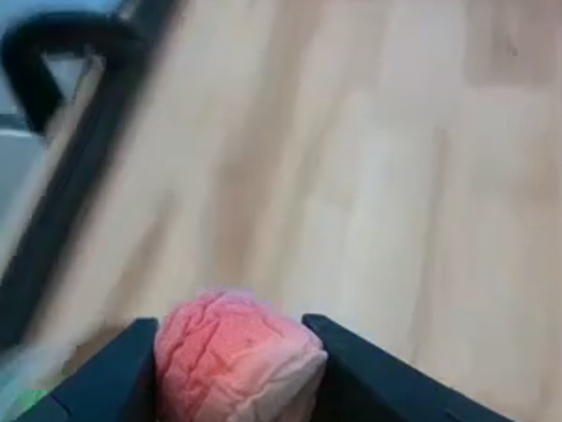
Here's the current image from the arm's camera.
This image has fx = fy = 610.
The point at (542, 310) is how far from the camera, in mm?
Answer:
265 millimetres
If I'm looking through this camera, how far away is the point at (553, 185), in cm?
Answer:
29.9 centimetres
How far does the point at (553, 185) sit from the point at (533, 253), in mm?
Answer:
38 millimetres
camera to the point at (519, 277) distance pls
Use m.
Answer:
0.274 metres
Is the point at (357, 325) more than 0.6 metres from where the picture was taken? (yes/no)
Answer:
no
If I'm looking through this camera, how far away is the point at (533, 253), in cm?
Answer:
28.0 centimetres
